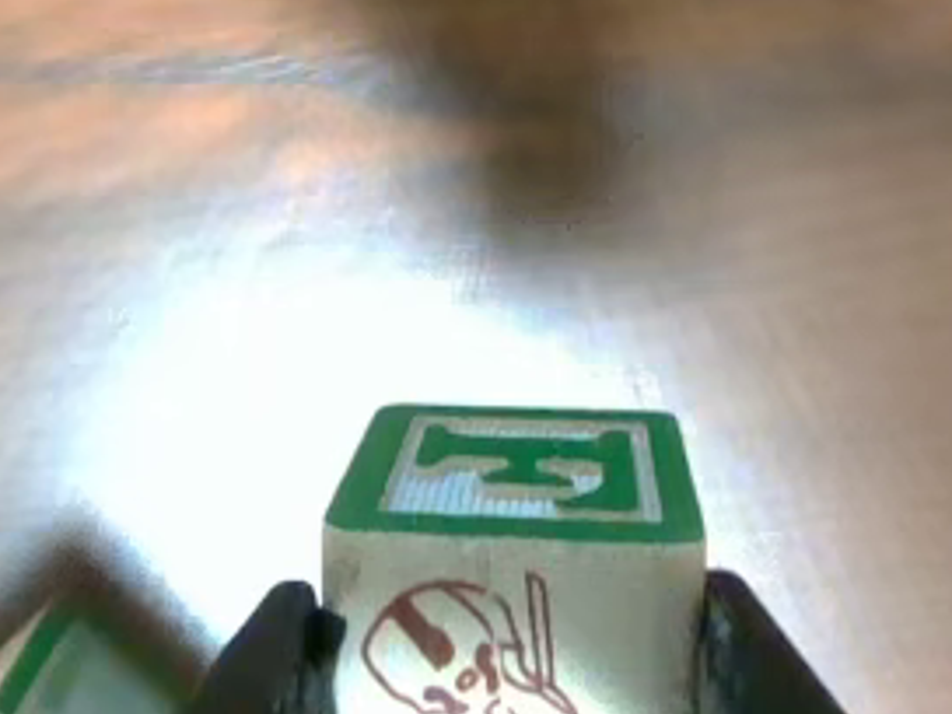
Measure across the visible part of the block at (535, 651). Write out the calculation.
Physical size ≈ 2.7 cm
Endpoints: (341, 651), (691, 651)
Apparent size = 691 - 341 = 350 px
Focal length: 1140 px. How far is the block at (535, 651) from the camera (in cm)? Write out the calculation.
Depth = focal length · physical size / apparent size = 1140 · 2.7 / 350 = 8.8 cm
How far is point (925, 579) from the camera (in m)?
0.169
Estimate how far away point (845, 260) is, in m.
0.156
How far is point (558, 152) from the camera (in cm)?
15.2
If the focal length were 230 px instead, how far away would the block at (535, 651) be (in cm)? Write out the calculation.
Depth = focal length · physical size / apparent size = 230 · 2.7 / 350 = 1.8 cm
